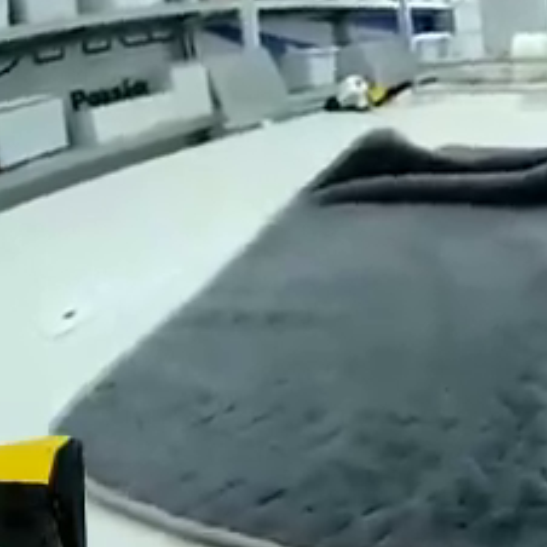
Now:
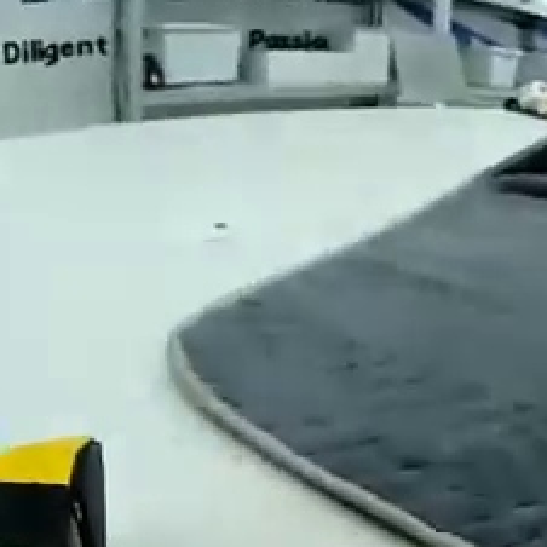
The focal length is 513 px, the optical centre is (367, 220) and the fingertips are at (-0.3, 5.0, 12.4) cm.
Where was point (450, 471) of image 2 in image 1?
[305, 494]
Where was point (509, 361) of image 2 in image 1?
[352, 374]
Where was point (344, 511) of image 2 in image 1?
out of view
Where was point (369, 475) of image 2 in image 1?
[235, 517]
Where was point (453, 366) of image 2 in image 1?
[303, 393]
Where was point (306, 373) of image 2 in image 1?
[172, 436]
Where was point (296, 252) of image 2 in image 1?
[141, 323]
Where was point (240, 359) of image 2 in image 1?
[114, 440]
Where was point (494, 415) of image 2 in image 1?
[343, 430]
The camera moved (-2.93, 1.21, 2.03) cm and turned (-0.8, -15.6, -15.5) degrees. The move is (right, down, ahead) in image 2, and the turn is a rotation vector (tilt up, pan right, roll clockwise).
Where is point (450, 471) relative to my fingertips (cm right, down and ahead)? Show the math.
Same point in image 1: (305, 494)
Lens distortion: too large to triangulate
Estimated depth ≈ 14.9 cm
Right of the camera ≈ 2.7 cm
Down from the camera ≈ 8.1 cm
From the fingertips = (right, down, depth) - fingertips = (2.7, 8.1, 14.9) - (-0.3, 5.0, 12.4) = (3.0, 3.1, 2.5) cm
Is that point where the fingertips would close? no
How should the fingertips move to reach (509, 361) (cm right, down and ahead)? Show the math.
Same point in image 1: (352, 374)
Lens distortion: too large to triangulate
Estimated depth ≈ 21.1 cm
Right of the camera ≈ 6.2 cm
Down from the camera ≈ 6.2 cm
From the fingertips = (right, down, depth) - fingertips = (6.2, 6.2, 21.1) - (-0.3, 5.0, 12.4) = (6.5, 1.2, 8.7) cm
Is that point where the fingertips would close? no
